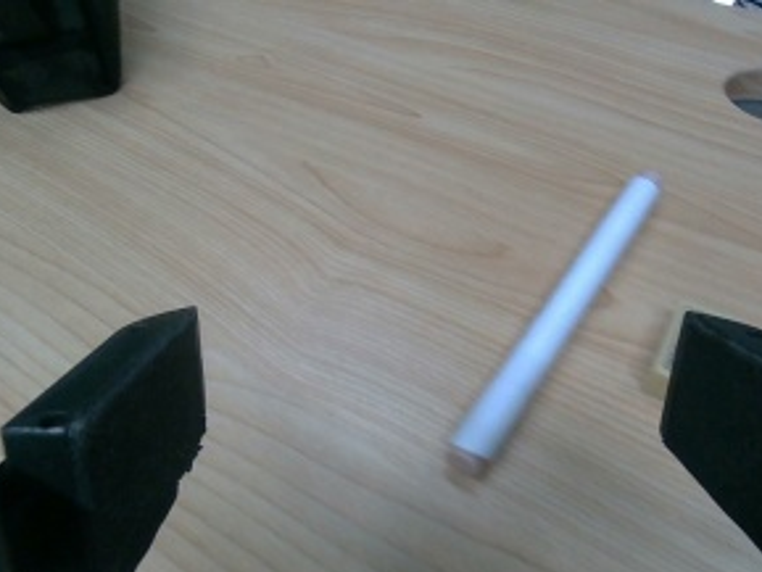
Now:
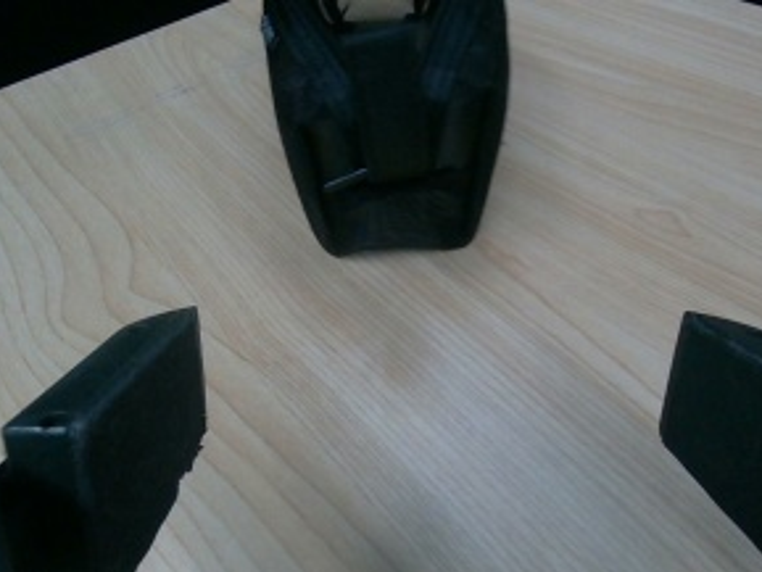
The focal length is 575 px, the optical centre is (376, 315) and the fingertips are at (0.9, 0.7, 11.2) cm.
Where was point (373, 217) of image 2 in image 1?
[30, 77]
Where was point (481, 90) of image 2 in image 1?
out of view
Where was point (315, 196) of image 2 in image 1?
out of view
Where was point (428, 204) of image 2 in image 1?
[70, 62]
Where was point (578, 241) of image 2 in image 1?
[196, 80]
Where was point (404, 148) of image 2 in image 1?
[22, 11]
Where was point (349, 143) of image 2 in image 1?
out of view
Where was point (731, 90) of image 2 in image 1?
out of view
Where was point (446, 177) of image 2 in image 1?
[74, 37]
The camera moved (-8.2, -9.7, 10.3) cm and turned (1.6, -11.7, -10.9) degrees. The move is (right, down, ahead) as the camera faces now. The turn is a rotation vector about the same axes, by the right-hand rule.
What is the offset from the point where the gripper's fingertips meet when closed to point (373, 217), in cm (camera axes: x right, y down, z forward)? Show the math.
In image 1: (30, 77)
Lens distortion: small
Without the rotation = (30, 77) rotated by (-1.6, 11.7, 10.9) degrees = (220, 70)
Disparity in x = 220 - 373 = -153 px
Pixels from centre = 220 - 376 = -156 px
Depth = (focal length * move right - pixels from centre * move ahead) / disparity = (575 * (-8.2) - (-156) * 10.3) / (-153) = (-4715 - (-1606.8)) / (-153) = -3108.2 / (-153) = 20.3 cm
Right of the camera = (x - centre x) * depth / focal length = (373 - 376) * 20.3 / 575 = -0.1 cm
Down from the camera = (y - centre y) * depth / focal length = (217 - 315) * 20.3 / 575 = -3.5 cm
From the fingertips = (right, down, depth) - fingertips = (-0.1, -3.5, 20.3) - (0.9, 0.7, 11.2) = (-1.0, -4.2, 9.1) cm
Between the fingers? no
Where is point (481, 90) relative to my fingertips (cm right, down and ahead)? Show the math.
In image 1: out of view, so can't triangulate
Depth: about 16.8 cm
Right of the camera = (x - centre x) * depth / focal length = (481 - 376) * 16.8 / 575 = 3.1 cm
Down from the camera = (y - centre y) * depth / focal length = (90 - 315) * 16.8 / 575 = -6.6 cm
From the fingertips = (right, down, depth) - fingertips = (3.1, -6.6, 16.8) - (0.9, 0.7, 11.2) = (2.2, -7.3, 5.6) cm
Between the fingers? no
